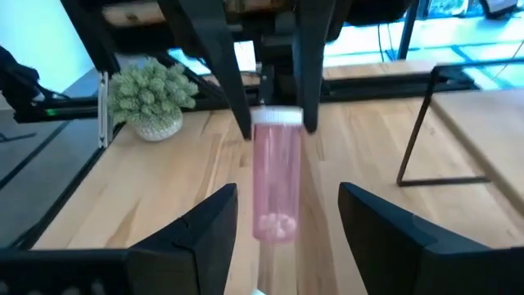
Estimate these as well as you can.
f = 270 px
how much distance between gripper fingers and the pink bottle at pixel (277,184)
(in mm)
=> 22 millimetres
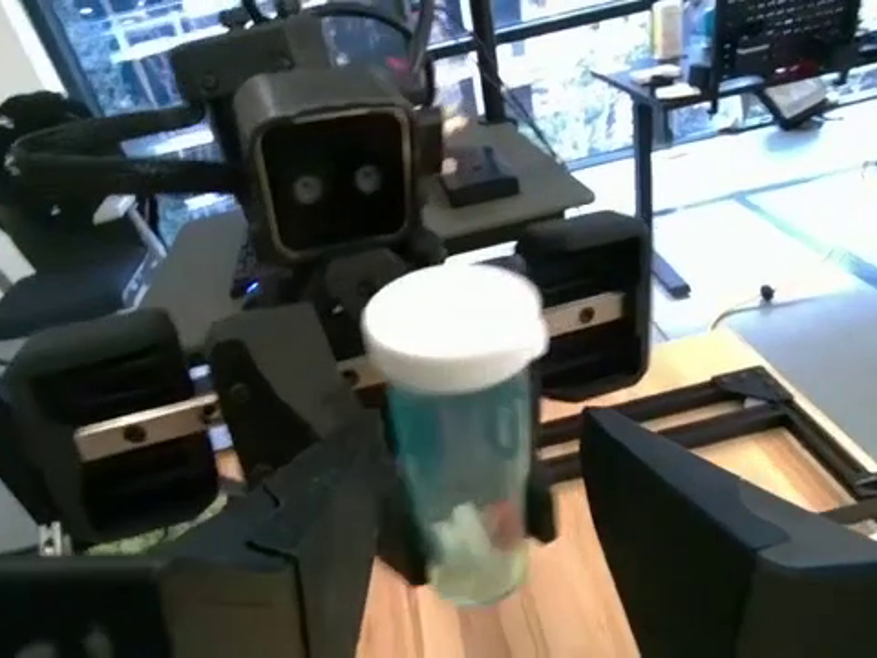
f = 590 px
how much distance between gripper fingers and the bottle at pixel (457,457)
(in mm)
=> 21 millimetres
